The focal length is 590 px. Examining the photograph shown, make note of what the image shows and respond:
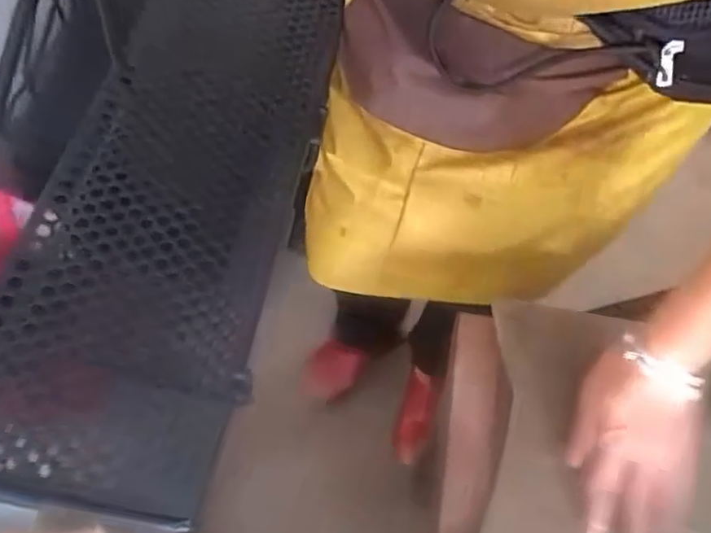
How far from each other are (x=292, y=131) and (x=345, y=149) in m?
0.10

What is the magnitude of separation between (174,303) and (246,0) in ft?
0.89

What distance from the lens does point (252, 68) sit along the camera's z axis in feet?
1.53

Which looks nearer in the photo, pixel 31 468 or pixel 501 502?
pixel 31 468

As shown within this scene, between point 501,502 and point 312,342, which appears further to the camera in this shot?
point 312,342

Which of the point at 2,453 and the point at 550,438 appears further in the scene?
the point at 550,438

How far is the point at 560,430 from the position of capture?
44.4 cm

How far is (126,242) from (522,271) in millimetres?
363

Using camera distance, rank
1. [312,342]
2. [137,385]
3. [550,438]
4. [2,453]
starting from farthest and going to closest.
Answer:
[312,342], [550,438], [137,385], [2,453]

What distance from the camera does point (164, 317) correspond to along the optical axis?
0.37 metres

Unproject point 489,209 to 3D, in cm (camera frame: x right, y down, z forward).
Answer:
(12.6, -5.2, 54.4)

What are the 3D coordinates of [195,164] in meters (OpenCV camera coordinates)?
(-0.108, -0.068, 0.408)

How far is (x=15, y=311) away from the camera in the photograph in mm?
341

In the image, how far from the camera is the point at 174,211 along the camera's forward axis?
0.39m

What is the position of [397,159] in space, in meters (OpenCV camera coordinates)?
(0.037, -0.092, 0.512)

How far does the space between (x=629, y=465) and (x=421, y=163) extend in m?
0.29

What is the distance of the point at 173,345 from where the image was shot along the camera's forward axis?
0.38m

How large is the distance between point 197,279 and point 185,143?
9.9 centimetres

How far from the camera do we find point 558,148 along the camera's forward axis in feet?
1.55

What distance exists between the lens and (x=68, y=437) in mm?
341

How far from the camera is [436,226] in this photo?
57.0 cm

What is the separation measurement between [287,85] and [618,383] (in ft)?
1.08

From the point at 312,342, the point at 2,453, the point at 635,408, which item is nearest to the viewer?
the point at 2,453
